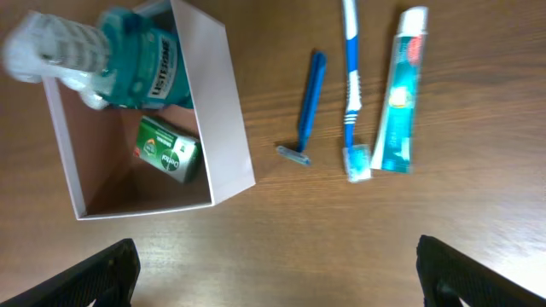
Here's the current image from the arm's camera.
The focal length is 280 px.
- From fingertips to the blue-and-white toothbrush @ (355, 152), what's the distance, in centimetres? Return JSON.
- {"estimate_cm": 20.5}
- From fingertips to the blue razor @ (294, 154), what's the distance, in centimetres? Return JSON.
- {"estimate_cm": 21.7}
